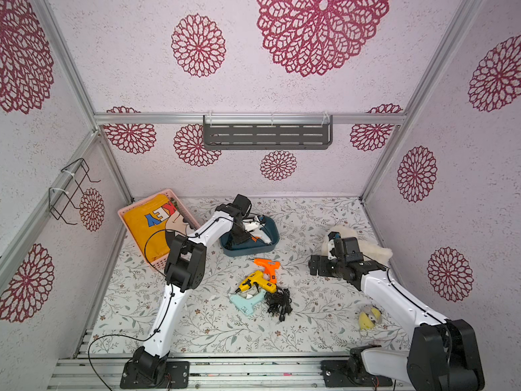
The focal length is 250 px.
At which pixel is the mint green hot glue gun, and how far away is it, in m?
(246, 305), 0.878 m
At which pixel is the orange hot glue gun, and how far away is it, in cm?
(270, 266), 97.9 cm
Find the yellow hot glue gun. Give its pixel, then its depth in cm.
(256, 278), 94.0 cm
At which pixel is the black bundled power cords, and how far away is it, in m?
(279, 303), 0.874 m
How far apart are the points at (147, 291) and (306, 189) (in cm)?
87.9
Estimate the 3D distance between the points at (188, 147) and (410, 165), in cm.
89.7
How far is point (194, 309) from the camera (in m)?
0.89
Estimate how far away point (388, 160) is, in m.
1.08
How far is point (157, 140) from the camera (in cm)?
104.1
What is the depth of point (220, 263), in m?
1.01
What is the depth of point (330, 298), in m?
0.92
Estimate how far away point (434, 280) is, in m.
0.85
